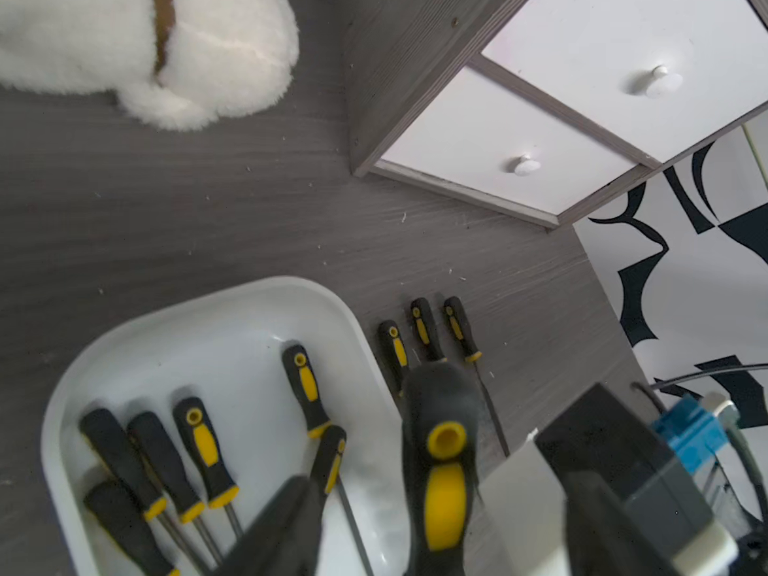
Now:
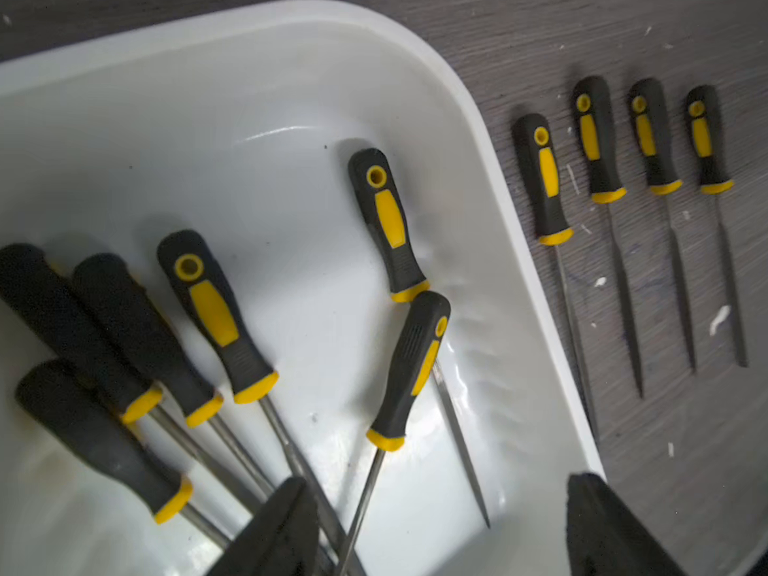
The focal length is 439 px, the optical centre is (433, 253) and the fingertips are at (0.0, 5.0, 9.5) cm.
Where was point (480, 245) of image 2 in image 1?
[360, 388]
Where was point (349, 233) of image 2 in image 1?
[283, 395]
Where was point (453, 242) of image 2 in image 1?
[344, 394]
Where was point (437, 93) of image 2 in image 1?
[335, 314]
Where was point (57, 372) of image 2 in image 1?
[112, 487]
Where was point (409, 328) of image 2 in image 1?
[321, 450]
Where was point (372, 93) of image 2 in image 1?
[298, 315]
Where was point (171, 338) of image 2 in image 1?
[179, 463]
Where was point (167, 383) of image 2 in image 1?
[172, 493]
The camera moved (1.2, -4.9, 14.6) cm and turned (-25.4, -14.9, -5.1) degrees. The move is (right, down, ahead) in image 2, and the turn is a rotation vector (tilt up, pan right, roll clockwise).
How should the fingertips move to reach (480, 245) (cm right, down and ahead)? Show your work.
In image 1: (360, 388)
Lens distortion: small, but non-square pixels can throw off triangulation
Depth ≈ 15.3 cm
Right of the camera = (x - centre x) * depth / focal length = (480 - 433) * 15.3 / 439 = 1.6 cm
Down from the camera = (y - centre y) * depth / focal length = (245 - 253) * 15.3 / 439 = -0.3 cm
Offset = (right, down, depth) - fingertips = (1.6, -0.3, 15.3) - (0.0, 5.0, 9.5) = (1.6, -5.3, 5.8) cm
Between the fingers? no
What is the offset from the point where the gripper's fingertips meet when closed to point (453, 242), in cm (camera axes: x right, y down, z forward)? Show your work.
In image 1: (344, 394)
Lens distortion: small, but non-square pixels can throw off triangulation
Depth ≈ 16.7 cm
Right of the camera = (x - centre x) * depth / focal length = (453 - 433) * 16.7 / 439 = 0.8 cm
Down from the camera = (y - centre y) * depth / focal length = (242 - 253) * 16.7 / 439 = -0.4 cm
Offset = (right, down, depth) - fingertips = (0.8, -0.4, 16.7) - (0.0, 5.0, 9.5) = (0.8, -5.4, 7.2) cm
Between the fingers? no
